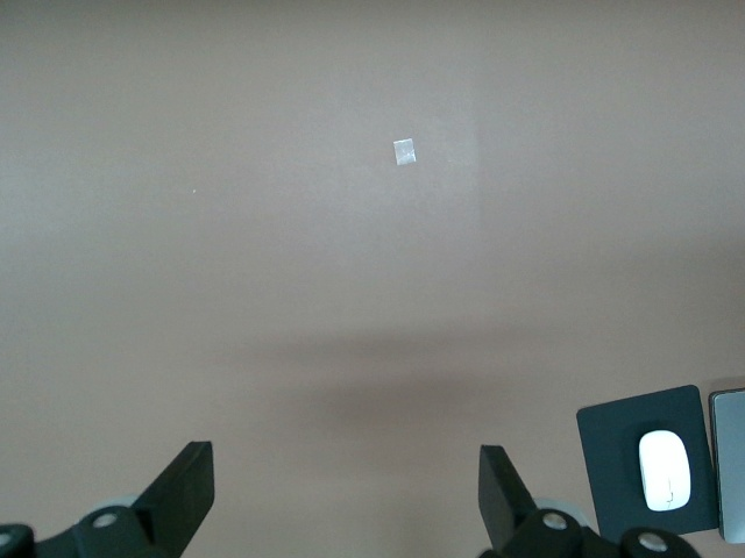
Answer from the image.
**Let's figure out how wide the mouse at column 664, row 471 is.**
0.059 m, roughly.

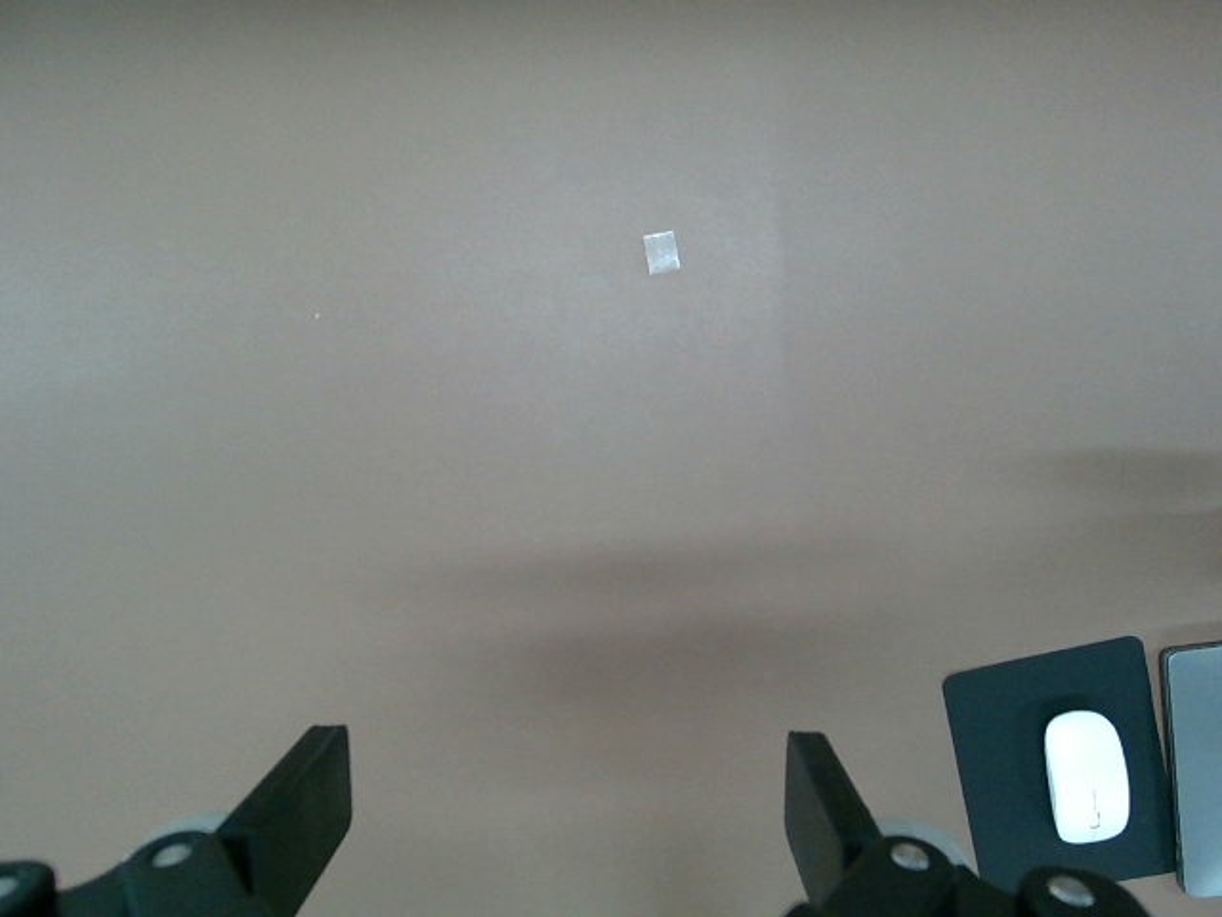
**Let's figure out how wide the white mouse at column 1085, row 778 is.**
0.059 m, roughly.

